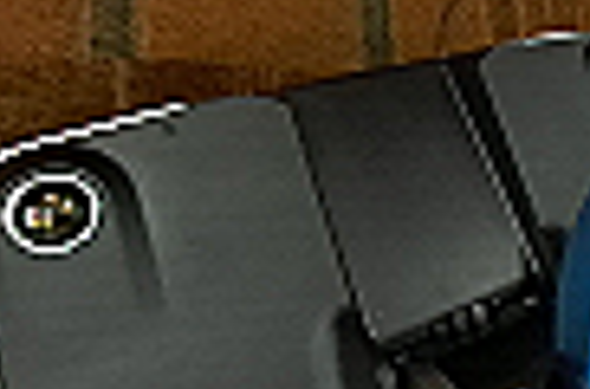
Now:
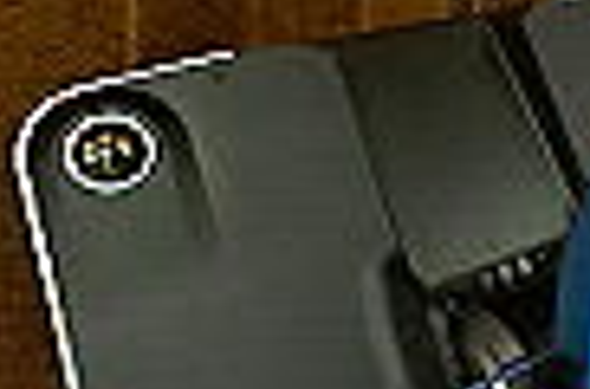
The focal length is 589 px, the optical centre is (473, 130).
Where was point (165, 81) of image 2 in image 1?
[114, 137]
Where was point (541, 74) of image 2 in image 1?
[495, 117]
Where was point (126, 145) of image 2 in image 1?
[71, 204]
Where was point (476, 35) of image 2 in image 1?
[432, 77]
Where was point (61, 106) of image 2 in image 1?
[4, 165]
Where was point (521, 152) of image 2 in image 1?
[476, 195]
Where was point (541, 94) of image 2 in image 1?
[495, 135]
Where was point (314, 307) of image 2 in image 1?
[262, 366]
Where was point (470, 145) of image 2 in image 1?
[425, 192]
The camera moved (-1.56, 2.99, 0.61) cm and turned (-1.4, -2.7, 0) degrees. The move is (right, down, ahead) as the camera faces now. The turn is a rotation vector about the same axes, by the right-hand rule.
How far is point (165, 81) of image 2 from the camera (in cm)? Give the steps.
Match in image 1: (114, 137)
Lens distortion: small
Corrected for the turn = (114, 137) rotated by (1.4, 2.7, 0) degrees = (151, 123)
Disparity in y = 123 - 81 = 42 px
Pixels from centre = 123 - 130 = -7 px
Depth = (focal length * move down - pixels from centre * move ahead) / disparity = (589 * 2.99 - (-7) * 0.61) / 42 = (1761.11 - (-4.27)) / 42 = 1765.38 / 42 = 42.0 cm
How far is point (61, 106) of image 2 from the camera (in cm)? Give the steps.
Match in image 1: (4, 165)
Lens distortion: small
Corrected for the turn = (4, 165) rotated by (1.4, 2.7, 0) degrees = (48, 150)
Disparity in y = 150 - 106 = 44 px
Pixels from centre = 150 - 130 = 20 px
Depth = (focal length * move down - pixels from centre * move ahead) / disparity = (589 * 2.99 - 20 * 0.61) / 44 = (1761.11 - 12.2) / 44 = 1748.91 / 44 = 39.7 cm
